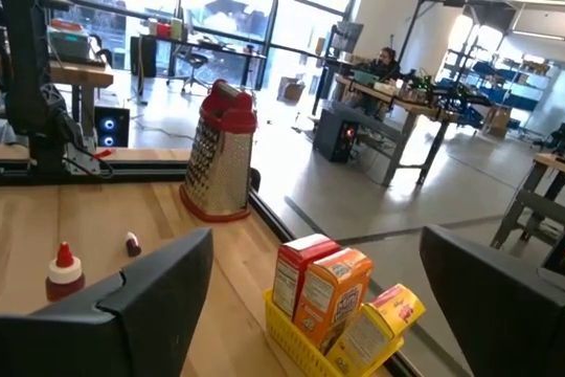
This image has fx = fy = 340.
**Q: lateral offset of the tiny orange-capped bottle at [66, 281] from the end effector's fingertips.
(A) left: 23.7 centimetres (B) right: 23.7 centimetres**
(A)

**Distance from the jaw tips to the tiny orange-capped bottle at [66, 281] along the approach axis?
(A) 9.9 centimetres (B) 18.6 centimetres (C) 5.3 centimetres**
(B)

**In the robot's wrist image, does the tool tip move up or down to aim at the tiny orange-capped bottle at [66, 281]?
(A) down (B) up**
(A)

